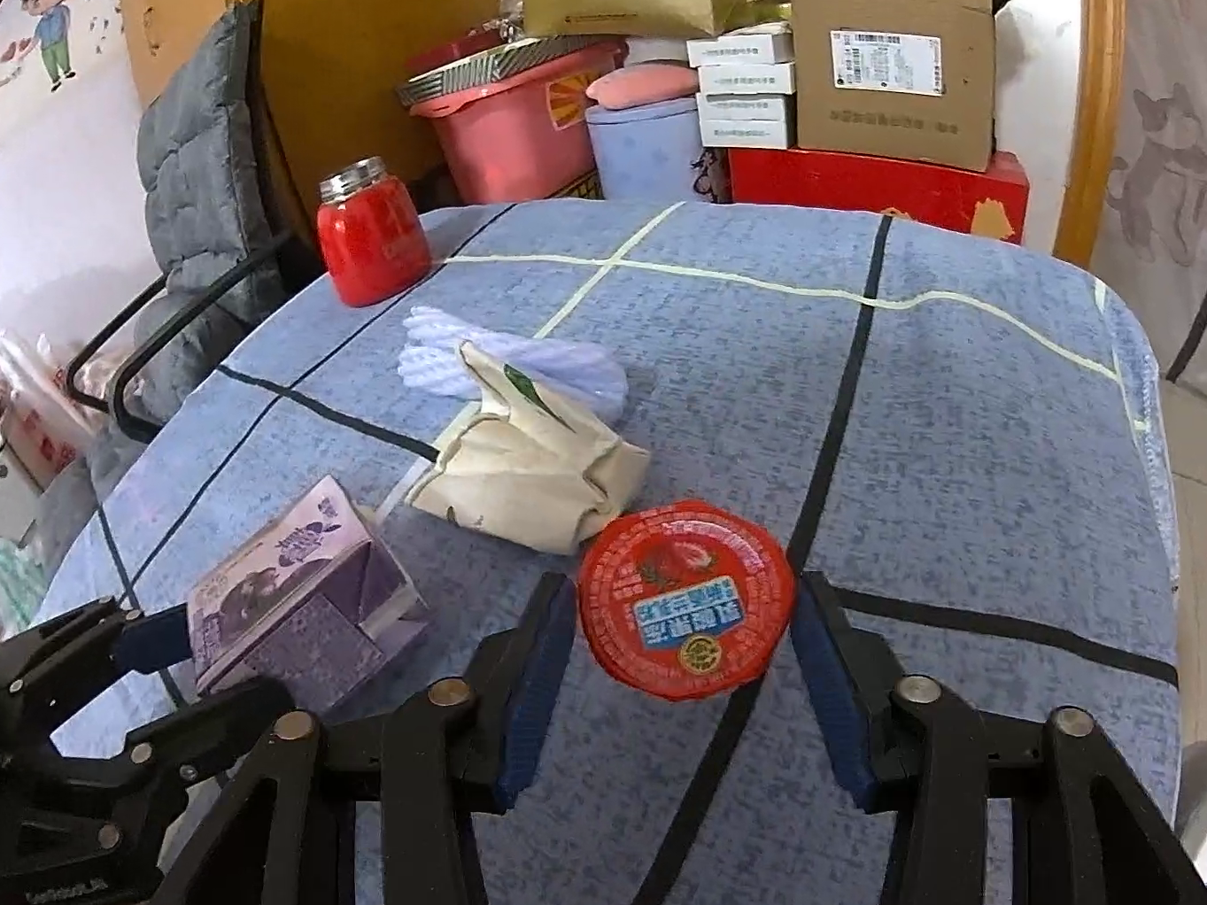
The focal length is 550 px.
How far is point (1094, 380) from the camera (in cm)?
20.9
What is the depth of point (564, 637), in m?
0.104
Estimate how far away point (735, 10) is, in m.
0.517
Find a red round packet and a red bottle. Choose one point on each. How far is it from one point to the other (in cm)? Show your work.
Red round packet: at (684, 589), depth ≈ 11.6 cm
Red bottle: at (369, 225), depth ≈ 32.3 cm
Difference in the image plane ≈ 29.5 cm
Depth difference = 32.3 - 11.6 = 20.7 cm
Distance = √(difference in the image plane² + depth difference²) = √(29.5² + 20.7²) = 36.0 cm
